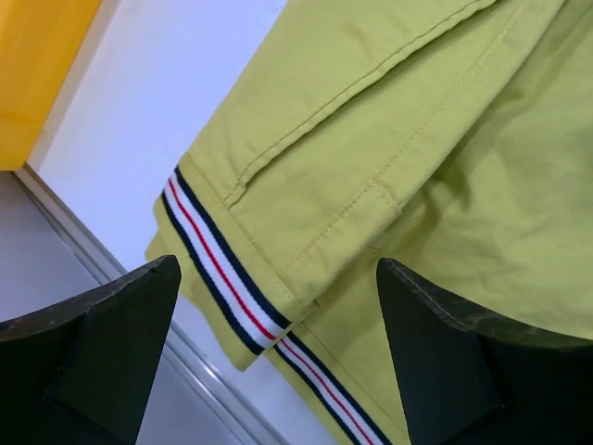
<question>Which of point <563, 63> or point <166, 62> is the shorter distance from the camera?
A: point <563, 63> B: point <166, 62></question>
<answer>A</answer>
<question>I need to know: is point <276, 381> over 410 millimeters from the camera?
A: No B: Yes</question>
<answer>A</answer>
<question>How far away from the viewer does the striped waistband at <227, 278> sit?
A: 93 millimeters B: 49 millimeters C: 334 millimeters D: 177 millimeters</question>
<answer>D</answer>
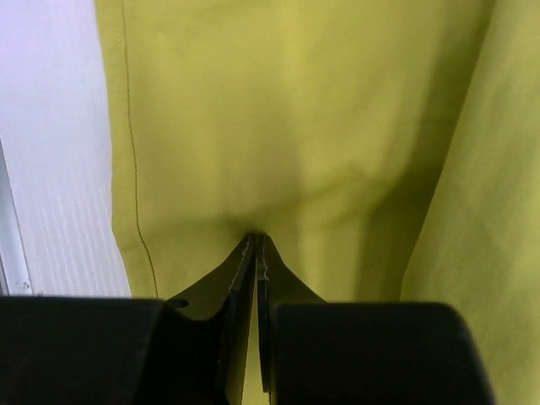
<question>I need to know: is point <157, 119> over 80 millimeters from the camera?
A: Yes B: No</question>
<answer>A</answer>
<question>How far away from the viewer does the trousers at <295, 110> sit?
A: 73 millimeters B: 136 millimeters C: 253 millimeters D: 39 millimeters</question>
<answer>B</answer>
